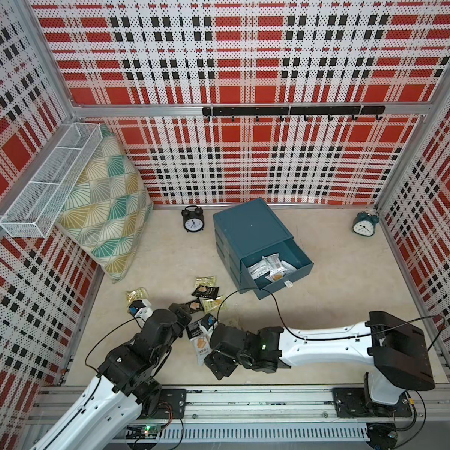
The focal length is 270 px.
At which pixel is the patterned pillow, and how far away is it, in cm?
(106, 218), 87.3 cm
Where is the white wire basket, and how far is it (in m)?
(34, 213), 0.699 m
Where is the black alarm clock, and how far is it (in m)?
(194, 220), 1.111 m
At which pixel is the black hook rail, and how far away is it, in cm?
(256, 112), 90.0 cm
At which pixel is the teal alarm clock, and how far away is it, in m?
(365, 223), 1.093 m
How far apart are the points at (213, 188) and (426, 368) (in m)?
0.993
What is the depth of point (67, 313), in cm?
90.7
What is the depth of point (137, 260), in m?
1.057
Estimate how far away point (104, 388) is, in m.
0.513
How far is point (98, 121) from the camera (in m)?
0.960
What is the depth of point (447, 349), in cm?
88.8
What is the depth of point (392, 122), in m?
0.980
